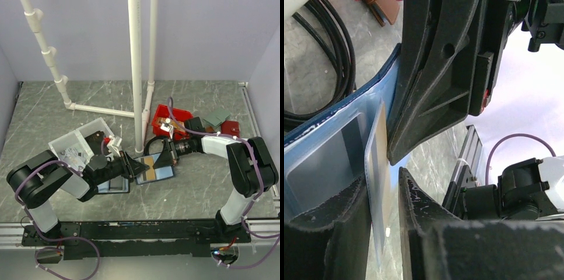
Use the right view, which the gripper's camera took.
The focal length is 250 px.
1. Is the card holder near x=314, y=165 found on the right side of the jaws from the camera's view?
no
